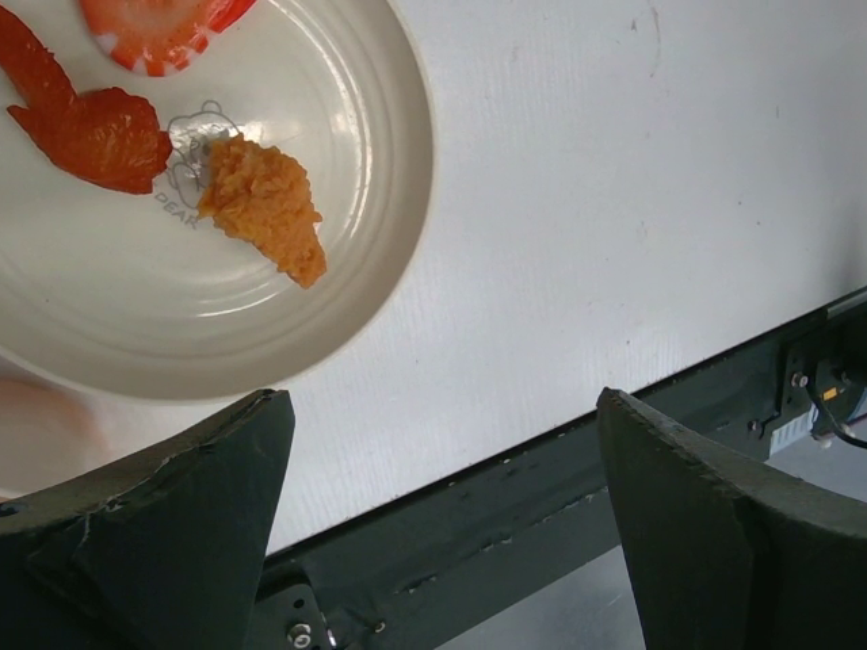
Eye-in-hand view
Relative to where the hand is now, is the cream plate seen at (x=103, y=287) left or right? left
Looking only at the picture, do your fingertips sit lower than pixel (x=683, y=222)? yes
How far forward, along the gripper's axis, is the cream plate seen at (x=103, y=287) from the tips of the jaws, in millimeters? 81 millimeters
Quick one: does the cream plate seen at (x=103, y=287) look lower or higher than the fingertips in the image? higher
